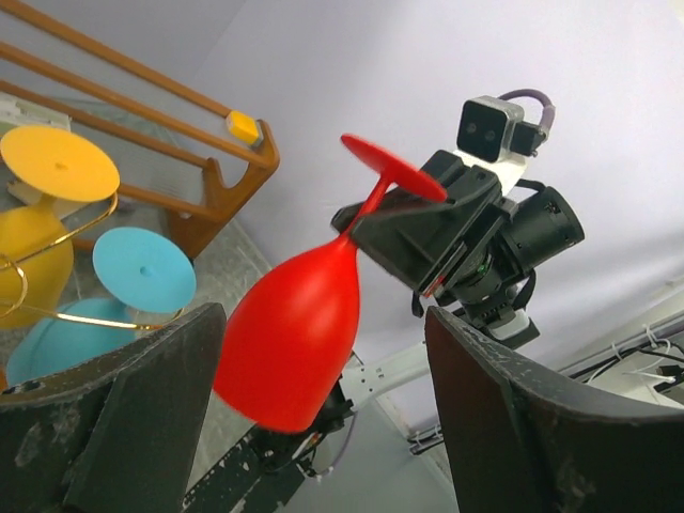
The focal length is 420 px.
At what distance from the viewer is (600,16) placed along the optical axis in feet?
2.267

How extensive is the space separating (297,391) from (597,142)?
2.468 feet

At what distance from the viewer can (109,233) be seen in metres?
0.293

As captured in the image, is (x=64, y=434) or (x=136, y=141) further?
(x=136, y=141)

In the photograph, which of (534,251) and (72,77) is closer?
(534,251)

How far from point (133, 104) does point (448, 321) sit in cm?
50.2

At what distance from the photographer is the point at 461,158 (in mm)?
311

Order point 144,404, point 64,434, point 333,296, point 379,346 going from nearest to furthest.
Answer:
point 64,434 < point 144,404 < point 333,296 < point 379,346

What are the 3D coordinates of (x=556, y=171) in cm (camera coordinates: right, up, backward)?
(40.1, 16.3, -77.4)

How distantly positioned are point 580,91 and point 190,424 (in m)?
0.840

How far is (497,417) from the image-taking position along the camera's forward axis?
78 mm

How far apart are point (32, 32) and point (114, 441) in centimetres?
54.7

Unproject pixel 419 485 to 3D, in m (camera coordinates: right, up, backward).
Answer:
(0.171, -0.494, -0.906)

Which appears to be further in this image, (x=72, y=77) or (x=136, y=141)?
(x=136, y=141)

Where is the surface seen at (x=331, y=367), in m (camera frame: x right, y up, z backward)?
(-0.005, -0.064, -0.247)

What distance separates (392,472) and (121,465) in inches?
35.59

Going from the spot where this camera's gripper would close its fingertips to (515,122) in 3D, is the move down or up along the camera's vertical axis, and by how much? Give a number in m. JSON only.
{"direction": "up", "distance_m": 0.120}

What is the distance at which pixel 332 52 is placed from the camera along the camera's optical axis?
85.4 centimetres

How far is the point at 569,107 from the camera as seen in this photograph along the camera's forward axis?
2.424 ft

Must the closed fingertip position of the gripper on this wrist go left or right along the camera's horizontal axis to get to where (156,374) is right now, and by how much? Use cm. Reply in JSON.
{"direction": "left", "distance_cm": 4.3}

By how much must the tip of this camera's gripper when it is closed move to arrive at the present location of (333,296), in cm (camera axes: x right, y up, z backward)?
(-0.5, -0.3, -9.2)

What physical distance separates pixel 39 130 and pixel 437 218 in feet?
0.977

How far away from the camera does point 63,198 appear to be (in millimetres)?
285

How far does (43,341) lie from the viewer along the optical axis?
0.317 meters

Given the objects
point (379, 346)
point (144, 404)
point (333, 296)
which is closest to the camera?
point (144, 404)

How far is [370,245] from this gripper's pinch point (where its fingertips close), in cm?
11.7

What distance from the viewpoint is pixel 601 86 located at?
2.346 feet
